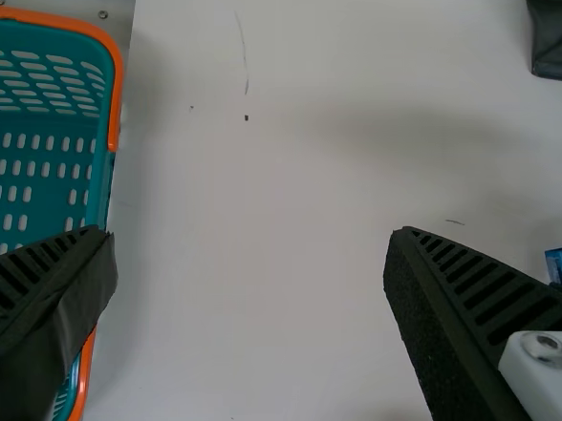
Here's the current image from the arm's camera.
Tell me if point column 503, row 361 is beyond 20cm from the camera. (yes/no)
no
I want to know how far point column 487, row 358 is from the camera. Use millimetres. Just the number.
69
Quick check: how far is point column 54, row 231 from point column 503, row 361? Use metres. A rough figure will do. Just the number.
0.43
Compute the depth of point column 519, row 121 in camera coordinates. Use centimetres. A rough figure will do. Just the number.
46
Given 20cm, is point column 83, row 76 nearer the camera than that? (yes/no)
no
